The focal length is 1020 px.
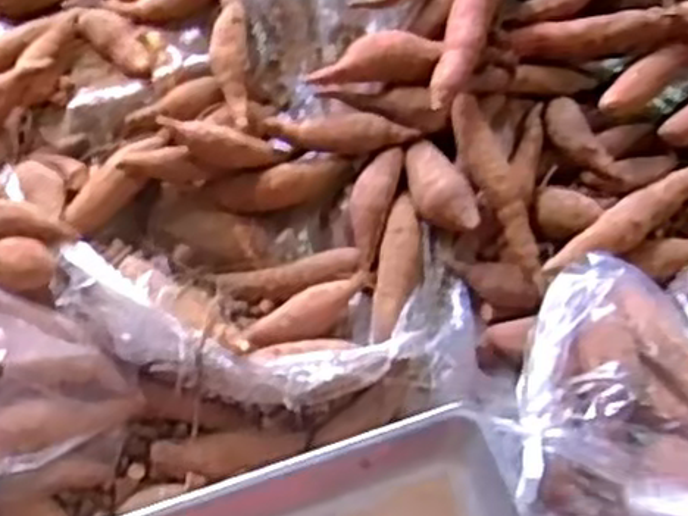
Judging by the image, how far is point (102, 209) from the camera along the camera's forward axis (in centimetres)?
74.8

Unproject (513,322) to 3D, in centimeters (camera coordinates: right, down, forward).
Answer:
(12.1, 4.6, 73.1)

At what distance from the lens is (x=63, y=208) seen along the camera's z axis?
74.3cm

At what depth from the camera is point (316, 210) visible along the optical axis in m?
0.780

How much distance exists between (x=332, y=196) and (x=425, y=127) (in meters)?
0.087

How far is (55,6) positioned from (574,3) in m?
0.435

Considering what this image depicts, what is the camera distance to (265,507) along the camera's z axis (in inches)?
23.77

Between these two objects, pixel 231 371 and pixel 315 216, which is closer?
pixel 231 371

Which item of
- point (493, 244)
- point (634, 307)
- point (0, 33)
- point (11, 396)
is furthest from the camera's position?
point (0, 33)

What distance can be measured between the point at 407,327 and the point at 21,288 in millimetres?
268

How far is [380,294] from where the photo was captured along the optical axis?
732 mm

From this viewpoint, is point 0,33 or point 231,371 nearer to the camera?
point 231,371

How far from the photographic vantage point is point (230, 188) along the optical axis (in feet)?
2.515

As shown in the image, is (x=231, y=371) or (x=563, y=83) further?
(x=563, y=83)

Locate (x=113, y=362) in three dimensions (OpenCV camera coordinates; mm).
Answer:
(-160, 72, 702)

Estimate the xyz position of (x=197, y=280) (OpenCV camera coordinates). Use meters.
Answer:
(-0.109, 0.016, 0.753)

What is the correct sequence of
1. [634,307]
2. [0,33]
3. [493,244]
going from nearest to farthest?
[634,307], [493,244], [0,33]

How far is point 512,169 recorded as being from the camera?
77.0 cm

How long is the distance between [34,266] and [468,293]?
0.310 meters

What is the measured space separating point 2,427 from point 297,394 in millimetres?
189

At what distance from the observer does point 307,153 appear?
0.795 m

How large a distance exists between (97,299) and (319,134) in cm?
20.7

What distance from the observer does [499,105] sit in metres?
0.800
